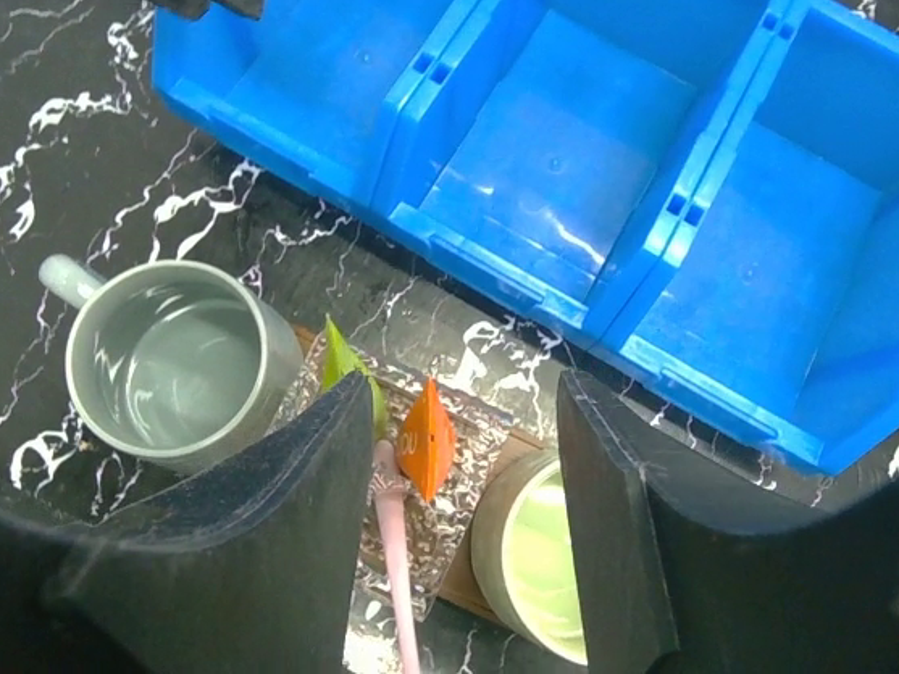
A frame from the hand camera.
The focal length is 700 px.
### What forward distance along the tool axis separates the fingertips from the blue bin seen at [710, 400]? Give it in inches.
Looks like 4.9 inches.

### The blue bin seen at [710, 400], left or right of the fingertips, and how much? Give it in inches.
About 5.6 inches to the right, I think.

